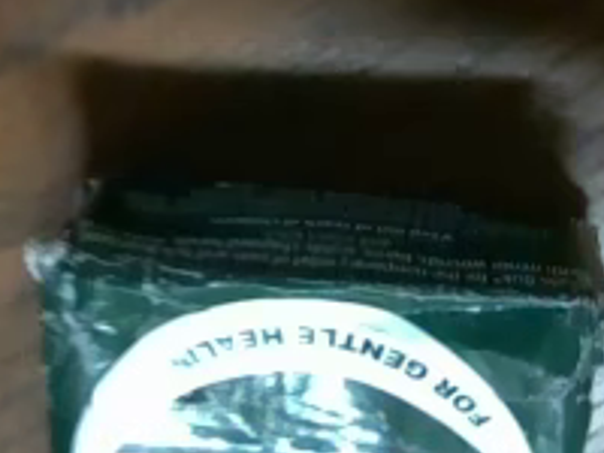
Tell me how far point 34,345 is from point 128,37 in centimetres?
4.7

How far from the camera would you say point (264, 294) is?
104 millimetres

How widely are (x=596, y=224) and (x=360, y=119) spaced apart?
0.107 ft

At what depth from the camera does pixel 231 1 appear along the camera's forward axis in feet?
0.39

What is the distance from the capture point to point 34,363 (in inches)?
5.53

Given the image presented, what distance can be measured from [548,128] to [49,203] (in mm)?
65

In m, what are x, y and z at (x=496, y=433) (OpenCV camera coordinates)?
(0.021, 0.023, 0.106)

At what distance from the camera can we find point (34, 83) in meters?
0.12

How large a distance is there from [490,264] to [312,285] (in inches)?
0.82

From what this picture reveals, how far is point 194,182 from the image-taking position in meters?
0.13

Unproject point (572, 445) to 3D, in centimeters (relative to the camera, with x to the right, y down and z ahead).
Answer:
(3.0, 2.4, 10.7)

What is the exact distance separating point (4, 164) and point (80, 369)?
3.4cm

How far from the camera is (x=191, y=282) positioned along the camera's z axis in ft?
0.34

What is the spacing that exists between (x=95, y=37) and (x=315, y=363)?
0.05 meters

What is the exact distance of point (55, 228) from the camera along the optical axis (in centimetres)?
13.2

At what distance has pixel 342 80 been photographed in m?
0.12

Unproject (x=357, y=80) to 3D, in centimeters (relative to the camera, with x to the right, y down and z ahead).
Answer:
(0.7, -1.8, 12.0)

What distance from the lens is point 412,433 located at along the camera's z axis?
107mm
